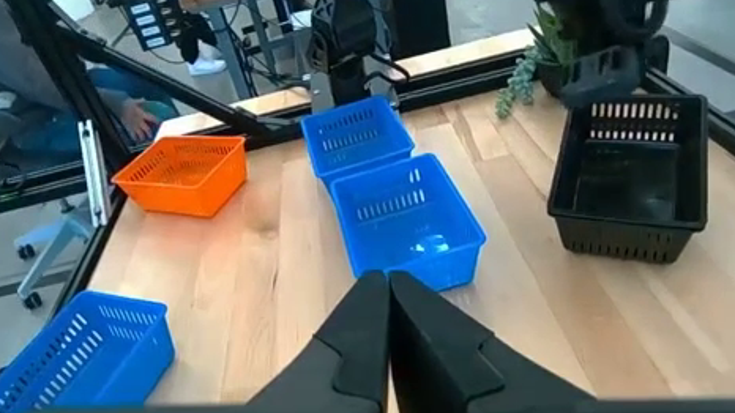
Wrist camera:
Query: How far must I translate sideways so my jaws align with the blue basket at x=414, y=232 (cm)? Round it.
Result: Right by 6 centimetres.
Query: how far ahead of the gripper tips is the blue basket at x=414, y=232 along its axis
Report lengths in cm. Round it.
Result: Approx. 39 centimetres.
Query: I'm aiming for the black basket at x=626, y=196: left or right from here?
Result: Right.
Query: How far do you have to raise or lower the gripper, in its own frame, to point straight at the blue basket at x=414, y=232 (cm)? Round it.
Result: Down by 15 centimetres.
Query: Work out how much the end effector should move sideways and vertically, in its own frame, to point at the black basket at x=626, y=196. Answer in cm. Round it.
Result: Right by 25 centimetres and down by 10 centimetres.
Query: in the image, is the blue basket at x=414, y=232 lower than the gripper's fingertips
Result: No.
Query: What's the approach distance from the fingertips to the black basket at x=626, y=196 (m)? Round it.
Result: Approx. 0.36 metres.
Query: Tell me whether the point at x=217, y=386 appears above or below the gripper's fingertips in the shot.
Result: Below.
